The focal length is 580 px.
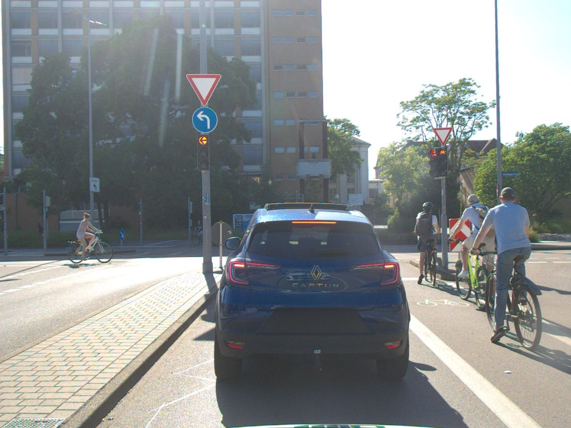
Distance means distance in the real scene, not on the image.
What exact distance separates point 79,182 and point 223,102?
1464 centimetres

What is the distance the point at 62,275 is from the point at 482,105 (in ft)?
205

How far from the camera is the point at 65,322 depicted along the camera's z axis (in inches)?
328

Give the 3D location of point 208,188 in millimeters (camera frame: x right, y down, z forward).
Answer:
(-7245, -2341, 54757)

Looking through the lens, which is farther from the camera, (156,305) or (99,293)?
(99,293)

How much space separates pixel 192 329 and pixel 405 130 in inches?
2572

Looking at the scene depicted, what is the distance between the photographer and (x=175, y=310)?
328 inches

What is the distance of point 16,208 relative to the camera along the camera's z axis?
221 ft

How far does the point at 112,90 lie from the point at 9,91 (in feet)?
116

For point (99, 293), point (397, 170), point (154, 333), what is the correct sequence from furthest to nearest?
point (397, 170) → point (99, 293) → point (154, 333)

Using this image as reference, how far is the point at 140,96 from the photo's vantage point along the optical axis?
50.4m

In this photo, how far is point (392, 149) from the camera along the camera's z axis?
77889 millimetres

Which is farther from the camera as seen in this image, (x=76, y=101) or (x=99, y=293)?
(x=76, y=101)

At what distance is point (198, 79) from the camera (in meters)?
13.8

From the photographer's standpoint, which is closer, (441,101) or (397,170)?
(441,101)

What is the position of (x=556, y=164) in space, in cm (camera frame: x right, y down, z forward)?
(1990, -348, 4151)

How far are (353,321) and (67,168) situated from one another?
53.3 meters

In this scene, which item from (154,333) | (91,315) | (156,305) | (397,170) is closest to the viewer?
(154,333)

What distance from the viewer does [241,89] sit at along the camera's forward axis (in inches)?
2188

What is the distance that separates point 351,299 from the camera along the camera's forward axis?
482 centimetres

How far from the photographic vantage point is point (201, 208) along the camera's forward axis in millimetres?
53268

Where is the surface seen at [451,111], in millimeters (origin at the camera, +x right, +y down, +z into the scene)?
(19149, -11182, 65449)

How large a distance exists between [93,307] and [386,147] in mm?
70917
